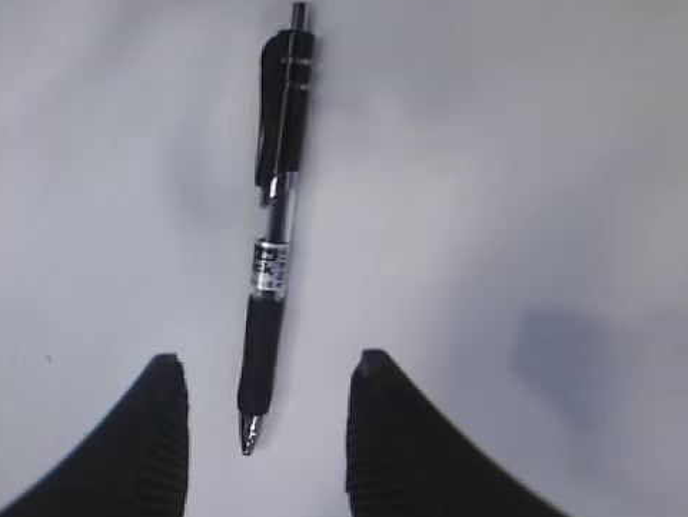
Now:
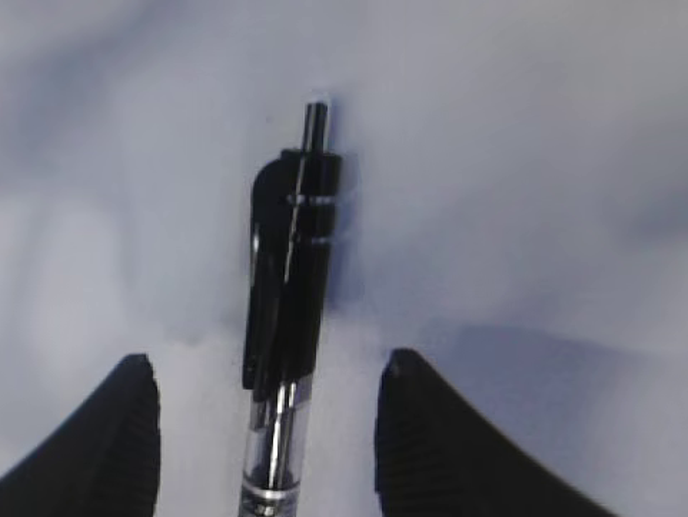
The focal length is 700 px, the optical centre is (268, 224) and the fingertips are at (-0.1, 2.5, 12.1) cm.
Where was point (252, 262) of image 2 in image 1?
[260, 104]
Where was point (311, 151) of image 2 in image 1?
[296, 29]
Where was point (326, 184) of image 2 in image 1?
[306, 51]
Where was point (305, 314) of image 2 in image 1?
[293, 132]
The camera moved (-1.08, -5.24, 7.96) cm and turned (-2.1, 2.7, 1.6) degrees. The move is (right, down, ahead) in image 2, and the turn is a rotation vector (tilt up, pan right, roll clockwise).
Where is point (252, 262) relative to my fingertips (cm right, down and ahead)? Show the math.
Match in image 1: (260, 104)
Lens distortion: small
With the camera's turn undone = (260, 104) rotated by (2.1, -2.7, -1.6) degrees = (223, 78)
Disparity in y = 78 − 262 = -184 px
Pixels from centre = 78 − 224 = -146 px
Depth = (focal length × move down − pixels from centre × move ahead) / disparity = (700 × (-5.24) − (-146) × 7.96) / (-184) = (-3668 − (-1162.16)) / (-184) = -2505.84 / (-184) = 13.6 cm
Right of the camera = (x − centre x) × depth / focal length = (252 − 268) × 13.6 / 700 = -0.3 cm
Down from the camera = (y − centre y) × depth / focal length = (262 − 224) × 13.6 / 700 = 0.7 cm
From the fingertips = (right, down, depth) − fingertips = (-0.3, 0.7, 13.6) − (-0.1, 2.5, 12.1) = (-0.2, -1.8, 1.5) cm
Would the fingertips close on that exact spot? no
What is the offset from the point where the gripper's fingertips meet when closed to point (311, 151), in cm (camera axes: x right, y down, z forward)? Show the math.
Match in image 1: (296, 29)
Lens distortion: small
With the camera's turn undone = (296, 29) rotated by (2.1, -2.7, -1.6) degrees = (257, 1)
Disparity in y = 1 − 151 = -150 px
Pixels from centre = 1 − 224 = -223 px
Depth = (focal length × move down − pixels from centre × move ahead) / disparity = (700 × (-5.24) − (-223) × 7.96) / (-150) = (-3668 − (-1775.08)) / (-150) = -1892.92 / (-150) = 12.6 cm
Right of the camera = (x − centre x) × depth / focal length = (311 − 268) × 12.6 / 700 = 0.8 cm
Down from the camera = (y − centre y) × depth / focal length = (151 − 224) × 12.6 / 700 = -1.3 cm
From the fingertips = (right, down, depth) − fingertips = (0.8, -1.3, 12.6) − (-0.1, 2.5, 12.1) = (0.9, -3.8, 0.5) cm
Would the fingertips close on that exact spot? no
